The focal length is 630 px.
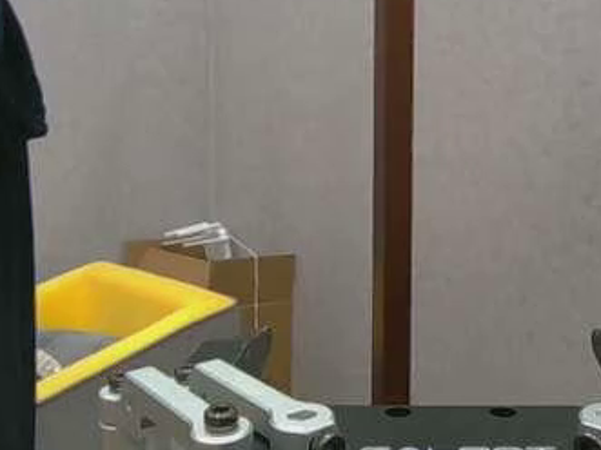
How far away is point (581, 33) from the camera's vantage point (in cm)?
111.9

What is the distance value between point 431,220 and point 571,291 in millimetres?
367

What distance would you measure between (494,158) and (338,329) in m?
0.655

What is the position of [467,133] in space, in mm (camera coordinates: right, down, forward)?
(371, -203, 1337)

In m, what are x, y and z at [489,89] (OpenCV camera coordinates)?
(0.407, -0.292, 1.288)

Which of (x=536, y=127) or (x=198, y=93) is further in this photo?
(x=198, y=93)

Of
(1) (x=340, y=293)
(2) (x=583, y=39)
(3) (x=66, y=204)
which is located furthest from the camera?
(3) (x=66, y=204)

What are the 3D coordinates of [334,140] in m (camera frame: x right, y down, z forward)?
(0.097, -0.227, 1.664)

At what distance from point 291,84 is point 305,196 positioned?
1.083ft

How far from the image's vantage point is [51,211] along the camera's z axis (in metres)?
2.032

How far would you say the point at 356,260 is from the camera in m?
1.622

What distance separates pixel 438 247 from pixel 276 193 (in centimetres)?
60.1

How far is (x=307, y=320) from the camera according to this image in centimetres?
178.1

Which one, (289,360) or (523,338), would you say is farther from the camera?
(289,360)

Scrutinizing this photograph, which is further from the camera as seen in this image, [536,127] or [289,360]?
[289,360]

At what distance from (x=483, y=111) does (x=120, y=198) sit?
4.202 ft

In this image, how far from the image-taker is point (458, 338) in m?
1.391

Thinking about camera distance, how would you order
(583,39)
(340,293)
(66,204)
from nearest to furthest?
(583,39) → (340,293) → (66,204)

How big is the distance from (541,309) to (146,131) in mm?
1439

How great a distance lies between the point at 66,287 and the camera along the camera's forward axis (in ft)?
6.161

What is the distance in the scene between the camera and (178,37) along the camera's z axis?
7.133 ft

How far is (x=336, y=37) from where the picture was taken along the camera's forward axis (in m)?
1.646

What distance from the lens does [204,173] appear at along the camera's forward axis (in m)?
2.258
